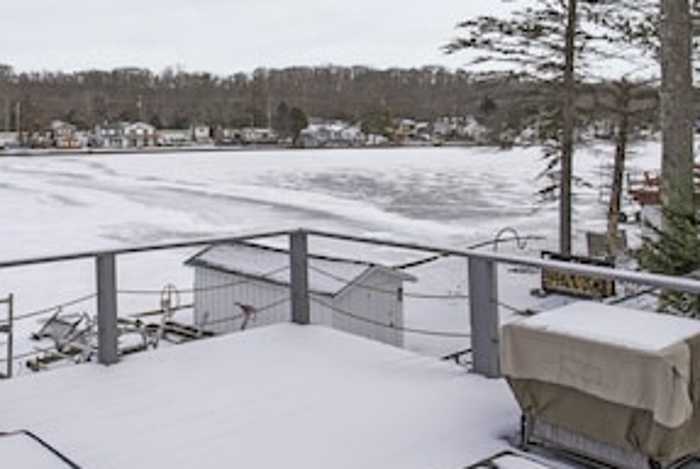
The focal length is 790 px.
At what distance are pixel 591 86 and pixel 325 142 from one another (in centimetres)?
5716

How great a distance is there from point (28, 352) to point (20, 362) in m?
0.25

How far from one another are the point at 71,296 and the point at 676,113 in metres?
10.6

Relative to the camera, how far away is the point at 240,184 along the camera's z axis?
3421 centimetres

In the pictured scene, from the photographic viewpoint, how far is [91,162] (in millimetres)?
50030

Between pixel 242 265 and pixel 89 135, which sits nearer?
pixel 242 265

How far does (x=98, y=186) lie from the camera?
105 feet

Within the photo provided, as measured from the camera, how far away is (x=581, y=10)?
18467 millimetres

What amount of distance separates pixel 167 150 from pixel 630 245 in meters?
55.8

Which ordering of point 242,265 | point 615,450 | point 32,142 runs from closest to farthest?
1. point 615,450
2. point 242,265
3. point 32,142

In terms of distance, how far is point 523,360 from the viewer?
3291 millimetres

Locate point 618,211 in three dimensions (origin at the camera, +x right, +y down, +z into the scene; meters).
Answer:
(5.40, -0.60, 17.61)

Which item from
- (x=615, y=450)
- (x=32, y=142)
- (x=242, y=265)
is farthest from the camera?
(x=32, y=142)

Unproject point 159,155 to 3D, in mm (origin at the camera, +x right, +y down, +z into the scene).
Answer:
(-15214, -6324, 61245)

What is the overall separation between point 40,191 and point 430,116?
55.7m

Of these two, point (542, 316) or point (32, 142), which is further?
point (32, 142)

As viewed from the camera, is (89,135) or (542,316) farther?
(89,135)

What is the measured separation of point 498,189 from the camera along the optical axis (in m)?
34.3

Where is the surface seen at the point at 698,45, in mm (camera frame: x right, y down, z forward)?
(4442, -2520, 10923)

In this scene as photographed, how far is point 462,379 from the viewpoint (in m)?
4.27

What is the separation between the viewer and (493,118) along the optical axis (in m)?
21.3

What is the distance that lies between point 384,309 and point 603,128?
1196 centimetres

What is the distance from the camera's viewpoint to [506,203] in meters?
28.4
